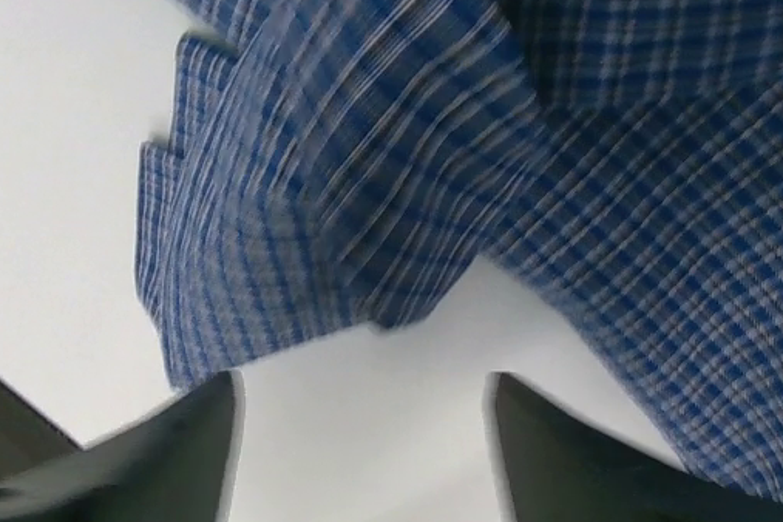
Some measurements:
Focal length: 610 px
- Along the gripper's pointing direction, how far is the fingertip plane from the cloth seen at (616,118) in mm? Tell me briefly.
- The cloth: 45 mm.
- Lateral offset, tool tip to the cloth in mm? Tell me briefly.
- Approximately 60 mm right.
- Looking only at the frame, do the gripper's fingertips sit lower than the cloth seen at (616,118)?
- Yes.
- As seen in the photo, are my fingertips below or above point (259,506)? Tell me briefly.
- In the photo, the fingertips are above point (259,506).
